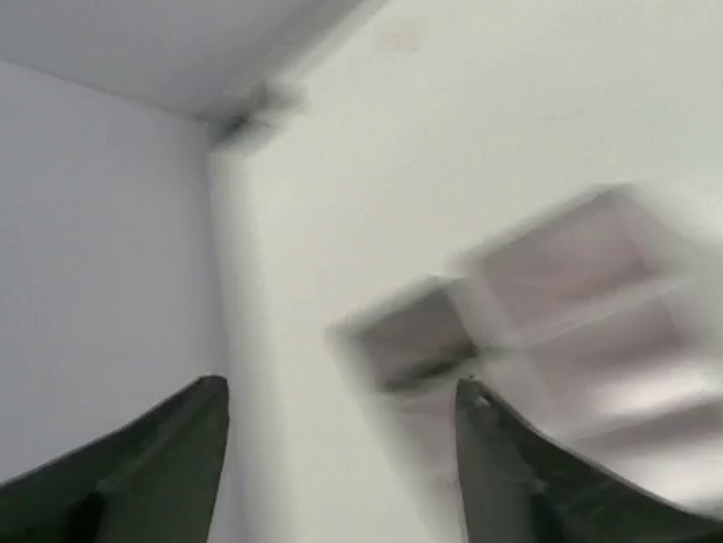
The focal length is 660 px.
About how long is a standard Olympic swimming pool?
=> 50 metres
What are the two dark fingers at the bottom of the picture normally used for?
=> Gripping and picking up objects
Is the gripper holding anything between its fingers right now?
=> No, nothing
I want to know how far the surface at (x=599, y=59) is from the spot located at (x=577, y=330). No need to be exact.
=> 8in
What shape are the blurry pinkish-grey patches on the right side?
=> They look roughly rectangular, like panels or compartments.
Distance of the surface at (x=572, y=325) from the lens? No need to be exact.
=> 14in
